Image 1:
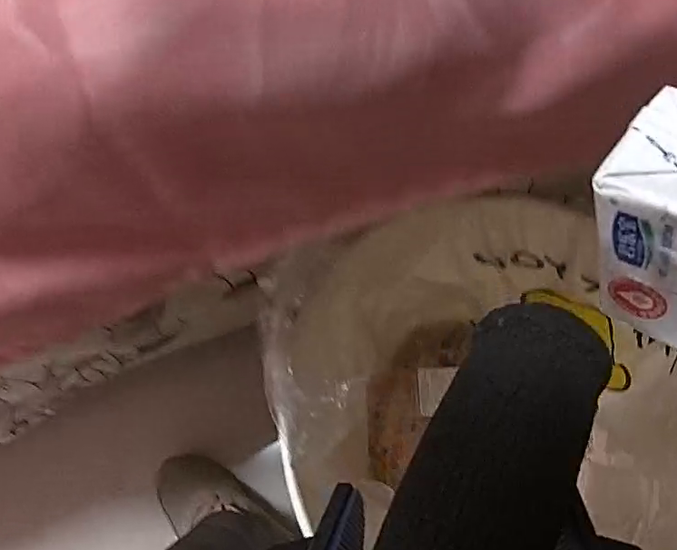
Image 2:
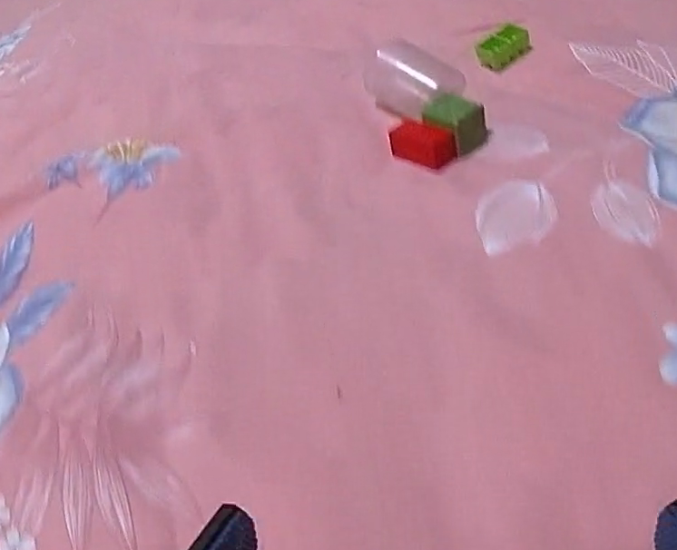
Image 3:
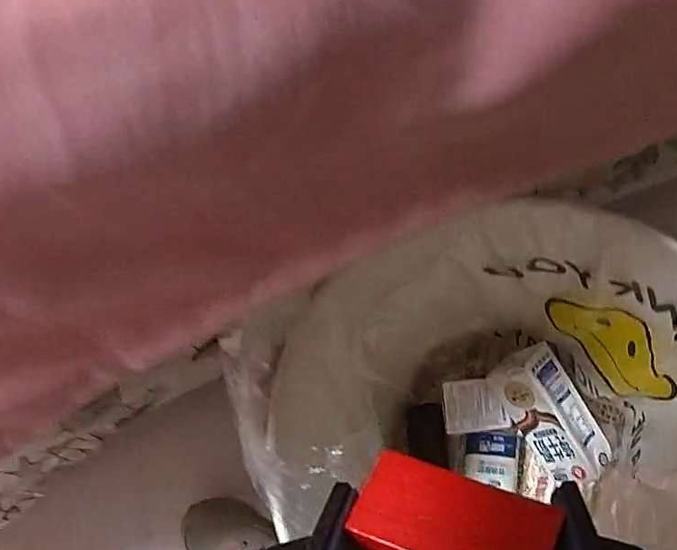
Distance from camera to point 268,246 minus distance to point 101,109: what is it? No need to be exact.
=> 43 millimeters
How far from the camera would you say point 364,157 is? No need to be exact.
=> 103 millimeters
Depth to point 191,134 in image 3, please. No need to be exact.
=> 83 millimeters
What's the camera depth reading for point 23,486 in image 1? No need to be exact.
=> 576 millimeters
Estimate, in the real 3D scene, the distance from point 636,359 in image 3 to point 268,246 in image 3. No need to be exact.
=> 284 millimeters
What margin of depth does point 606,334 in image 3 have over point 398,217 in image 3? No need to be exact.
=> 214 millimeters
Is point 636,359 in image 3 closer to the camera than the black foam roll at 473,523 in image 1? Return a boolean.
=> False
